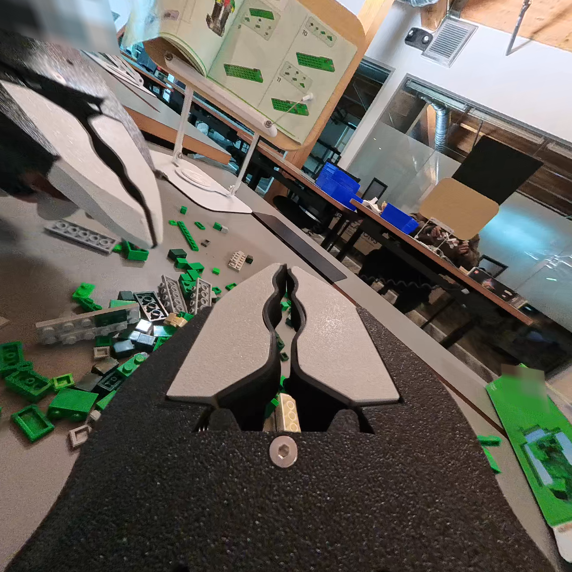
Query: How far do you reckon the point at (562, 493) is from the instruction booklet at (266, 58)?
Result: About 69.4 cm apart.
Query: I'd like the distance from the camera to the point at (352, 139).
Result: 361.6 cm, roughly.
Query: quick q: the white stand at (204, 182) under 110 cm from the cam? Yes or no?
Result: yes
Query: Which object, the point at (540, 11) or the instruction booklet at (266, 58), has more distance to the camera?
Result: The point at (540, 11), by depth.
